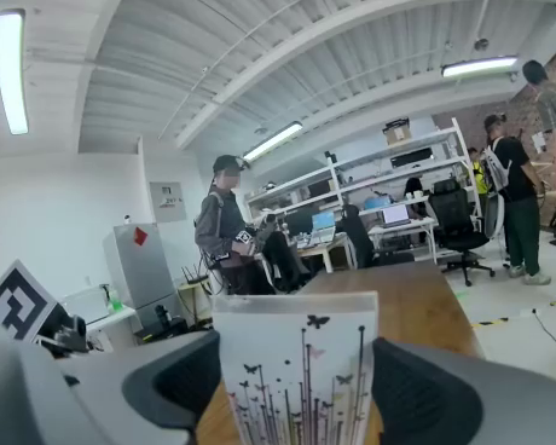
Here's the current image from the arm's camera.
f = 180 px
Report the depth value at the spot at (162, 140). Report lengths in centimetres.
257.0 centimetres
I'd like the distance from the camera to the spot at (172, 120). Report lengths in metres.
2.251 metres
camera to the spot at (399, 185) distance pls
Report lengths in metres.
3.418 metres
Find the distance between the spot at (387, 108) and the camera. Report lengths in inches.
104.2 inches
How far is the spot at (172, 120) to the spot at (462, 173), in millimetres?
4322 millimetres
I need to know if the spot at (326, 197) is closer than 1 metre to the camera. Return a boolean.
false
